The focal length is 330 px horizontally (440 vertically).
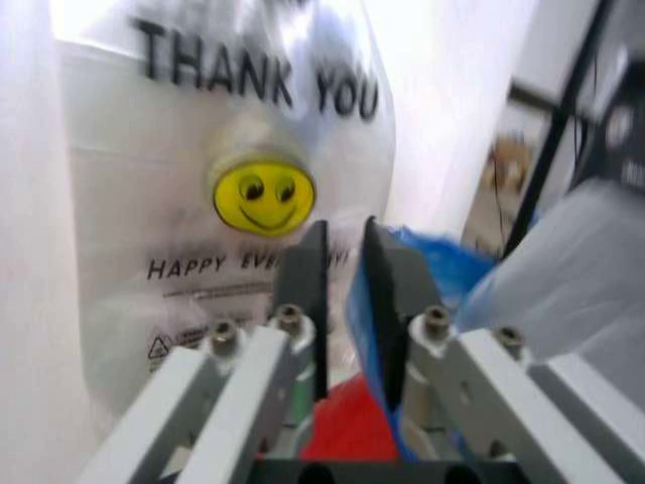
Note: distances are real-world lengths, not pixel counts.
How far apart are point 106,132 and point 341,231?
239mm

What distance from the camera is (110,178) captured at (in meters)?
0.250

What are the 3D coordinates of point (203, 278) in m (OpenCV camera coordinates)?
(-0.116, 0.024, 0.319)

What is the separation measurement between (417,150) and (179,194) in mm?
343

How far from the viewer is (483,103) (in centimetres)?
54.0

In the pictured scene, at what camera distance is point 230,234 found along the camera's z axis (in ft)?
1.045

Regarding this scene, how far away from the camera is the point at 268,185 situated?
0.318 meters

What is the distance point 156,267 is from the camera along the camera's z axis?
0.956 feet

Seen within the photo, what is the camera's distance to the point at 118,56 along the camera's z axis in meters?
0.228

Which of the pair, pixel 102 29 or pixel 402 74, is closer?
pixel 102 29

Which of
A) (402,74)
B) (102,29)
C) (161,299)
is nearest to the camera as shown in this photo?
(102,29)

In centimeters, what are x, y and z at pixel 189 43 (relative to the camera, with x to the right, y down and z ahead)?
(-10.1, -11.7, 25.0)

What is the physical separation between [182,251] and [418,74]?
1.124ft

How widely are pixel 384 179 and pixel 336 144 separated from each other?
0.082 m

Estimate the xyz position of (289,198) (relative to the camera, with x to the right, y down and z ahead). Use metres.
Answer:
(-0.033, -0.037, 0.335)

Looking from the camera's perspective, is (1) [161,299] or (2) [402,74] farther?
(2) [402,74]

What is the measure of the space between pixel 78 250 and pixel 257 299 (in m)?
0.165

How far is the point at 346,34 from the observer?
32.3 cm

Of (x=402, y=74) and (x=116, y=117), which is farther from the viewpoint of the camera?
(x=402, y=74)

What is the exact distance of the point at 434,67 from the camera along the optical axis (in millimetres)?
452

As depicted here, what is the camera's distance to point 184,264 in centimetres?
30.4

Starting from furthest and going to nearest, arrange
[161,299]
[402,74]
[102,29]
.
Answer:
[402,74]
[161,299]
[102,29]

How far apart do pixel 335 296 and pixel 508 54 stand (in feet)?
1.388
